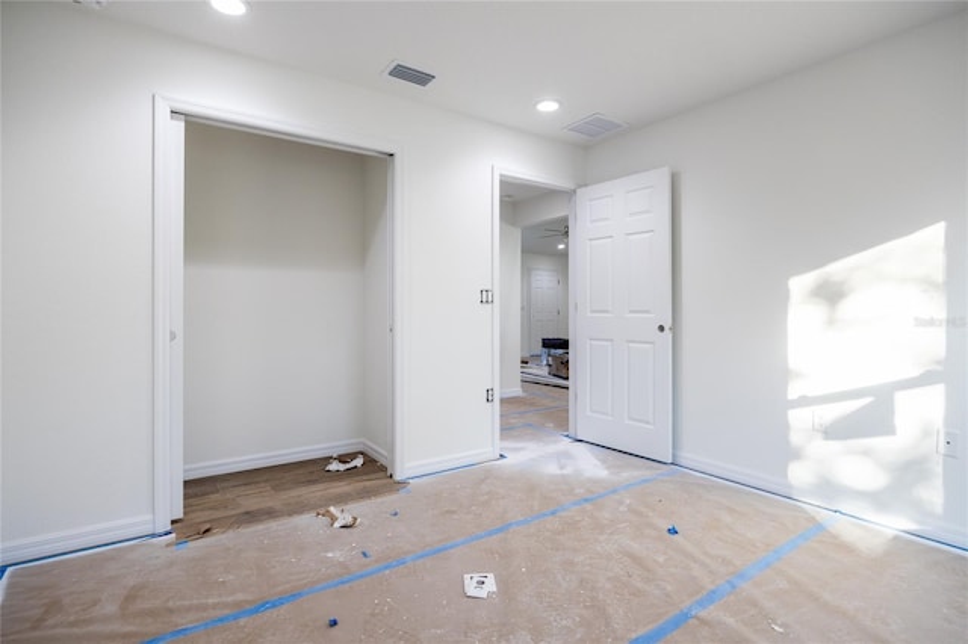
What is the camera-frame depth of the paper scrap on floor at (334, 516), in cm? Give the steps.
Opposite edges: (321, 508), (354, 527)
Real size parallel to the image plane ≈ 20.5 cm
Size in the image = √((354 − 321)² + (527 − 508)²) = 38 px
Focal length ≈ 470 px
Depth = focal length × real size ÷ size in the image = 470 × 20.5 ÷ 38 = 253.6 cm
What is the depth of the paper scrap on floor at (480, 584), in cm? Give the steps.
Opposite edges: (462, 585), (496, 585)
Real size parallel to the image plane ≈ 13.9 cm
Size in the image = 496 − 462 = 34 px
Depth = focal length × real size ÷ size in the image = 470 × 13.9 ÷ 34 = 192.1 cm
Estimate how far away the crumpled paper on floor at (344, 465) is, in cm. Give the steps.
Opposite edges: (325, 466), (364, 461)
Real size parallel to the image plane ≈ 28.8 cm
Size in the image = √((364 − 325)² + (466 − 461)²) = 39 px
Depth = focal length × real size ÷ size in the image = 470 × 28.8 ÷ 39 = 347.1 cm
